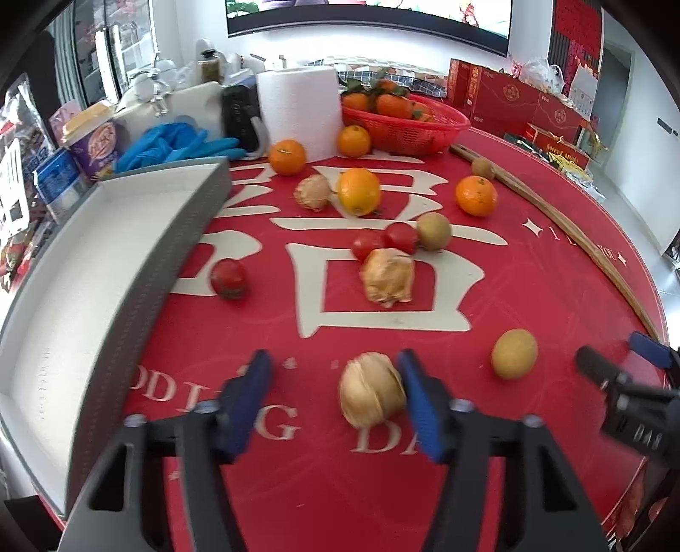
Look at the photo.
farther one between the spot at pixel (282, 485) and the spot at pixel (366, 335)	The spot at pixel (366, 335)
the spot at pixel (347, 412) depth	0.102 m
distance camera to the spot at pixel (392, 440)	0.103 m
the spot at pixel (267, 254) depth (from camera)	0.169 m
distance camera to the spot at pixel (259, 308)	0.144 m
sensor-to-spot at pixel (136, 137) distance	0.221 m
